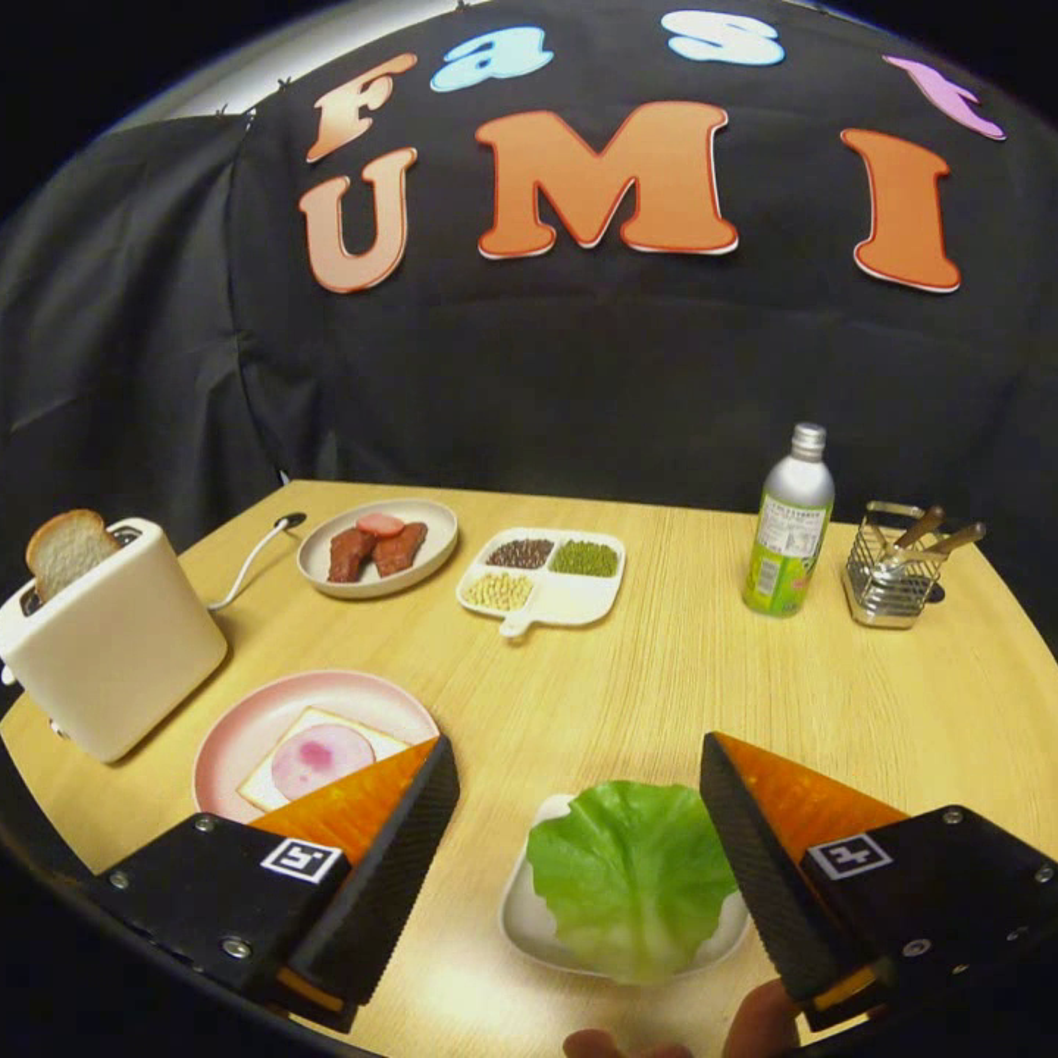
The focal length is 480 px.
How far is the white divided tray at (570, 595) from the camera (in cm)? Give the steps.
Physical size ≈ 16.8 cm
Opposite edges: (461, 577), (618, 590)
Size in pixels = √((618 - 461)² + (590 - 577)²) = 158 px
Depth = focal length · physical size / size in pixels = 480 · 16.8 / 158 = 51.0 cm
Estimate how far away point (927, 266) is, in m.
0.40
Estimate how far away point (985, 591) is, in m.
0.43
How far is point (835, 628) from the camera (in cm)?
41.4
